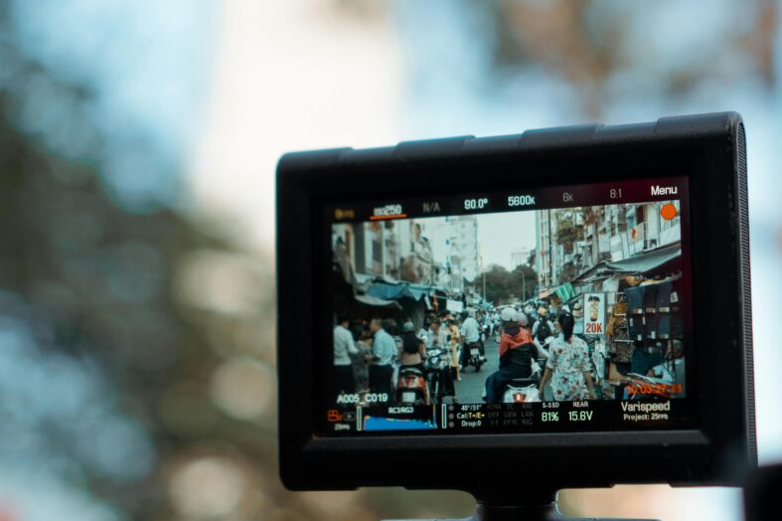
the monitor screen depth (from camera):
699 millimetres
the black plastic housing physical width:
184 millimetres
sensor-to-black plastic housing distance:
700 millimetres
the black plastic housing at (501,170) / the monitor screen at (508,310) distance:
56 millimetres
